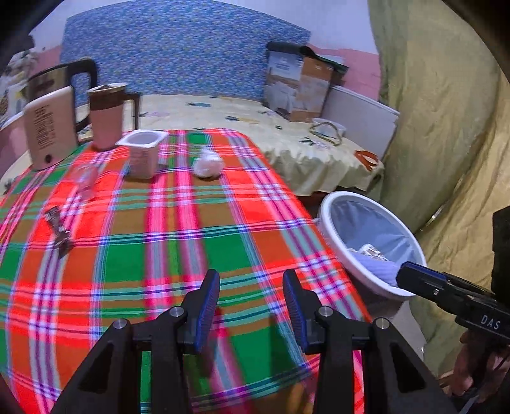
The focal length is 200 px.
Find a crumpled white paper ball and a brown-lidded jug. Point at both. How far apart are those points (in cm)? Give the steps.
Crumpled white paper ball: at (207, 162), depth ≈ 26.9 cm
Brown-lidded jug: at (107, 116), depth ≈ 25.5 cm
Gap across the image ≈ 24.3 cm
Depth gap = 26.9 − 25.5 = 1.4 cm
Distance = √(gap across the image² + depth gap²) = √(24.3² + 1.4²) = 24.3 cm
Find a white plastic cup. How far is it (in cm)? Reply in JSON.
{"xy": [142, 154], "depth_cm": 22.7}
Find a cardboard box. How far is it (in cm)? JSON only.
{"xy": [298, 86], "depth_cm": 100.8}
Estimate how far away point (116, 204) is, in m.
0.205
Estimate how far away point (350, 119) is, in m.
1.085
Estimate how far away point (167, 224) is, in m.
0.204
